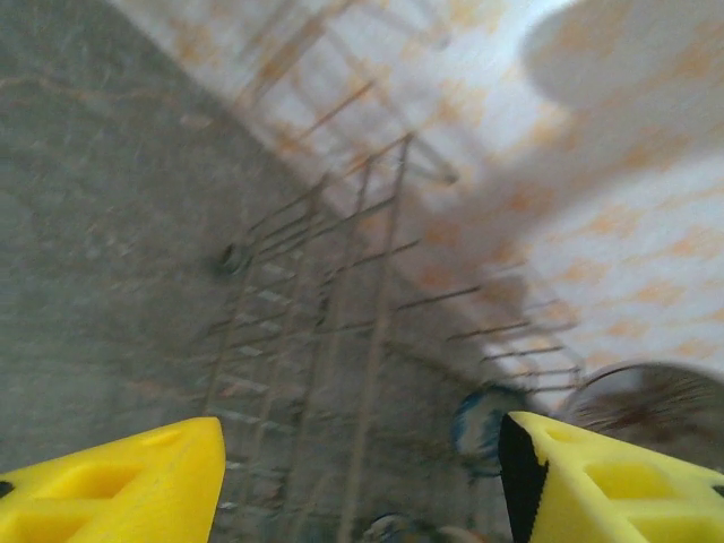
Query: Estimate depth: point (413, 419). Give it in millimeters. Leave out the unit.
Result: 604
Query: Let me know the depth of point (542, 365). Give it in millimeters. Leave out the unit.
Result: 773
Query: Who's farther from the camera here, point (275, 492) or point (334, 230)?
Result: point (334, 230)
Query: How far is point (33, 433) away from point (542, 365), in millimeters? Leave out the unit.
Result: 721
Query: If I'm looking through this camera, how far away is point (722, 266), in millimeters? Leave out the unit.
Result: 500
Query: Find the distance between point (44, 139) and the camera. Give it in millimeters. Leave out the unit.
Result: 374
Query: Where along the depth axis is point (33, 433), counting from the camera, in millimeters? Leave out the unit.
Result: 320
